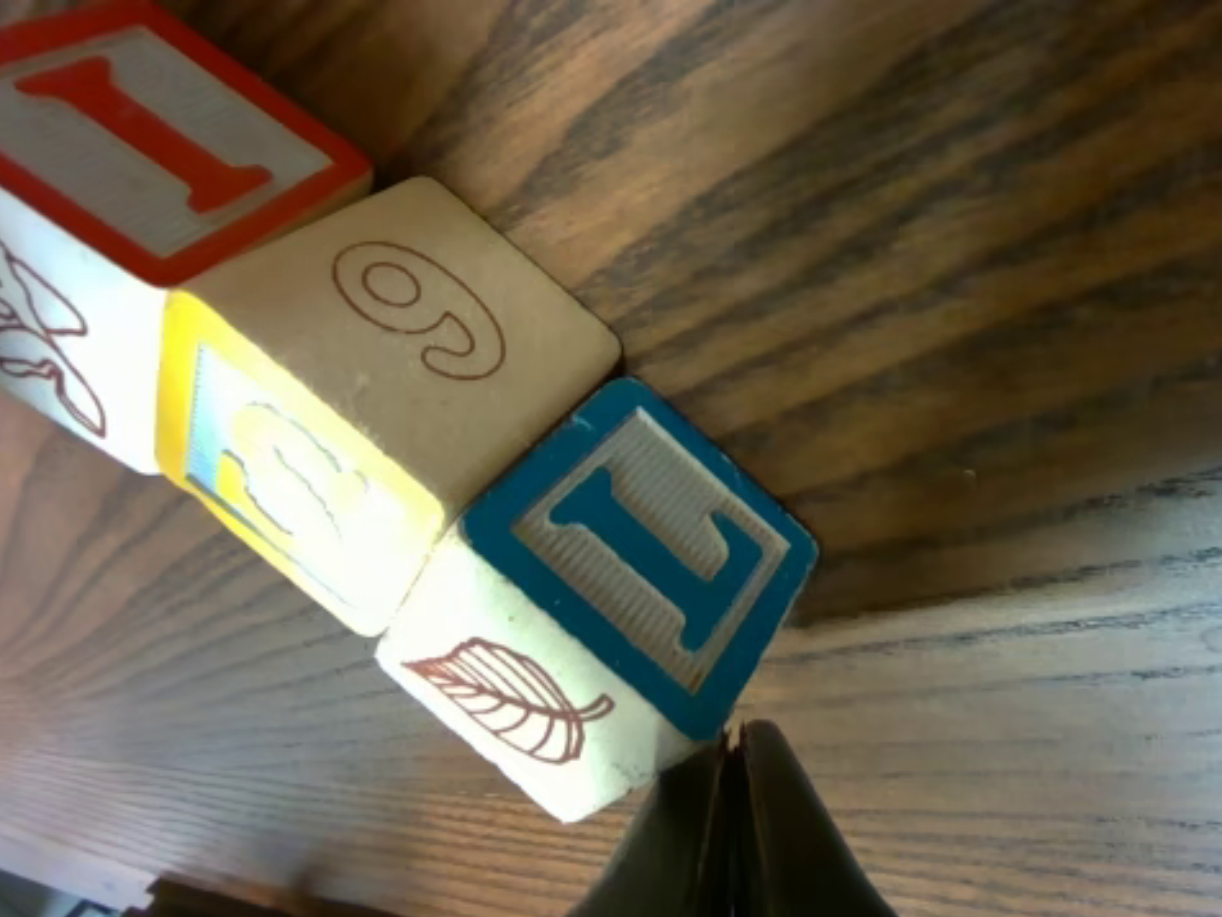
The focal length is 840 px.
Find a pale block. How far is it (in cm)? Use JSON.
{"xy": [383, 350], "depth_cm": 7.6}
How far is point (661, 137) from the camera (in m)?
0.076
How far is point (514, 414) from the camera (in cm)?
8.0
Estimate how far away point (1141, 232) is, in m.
0.065
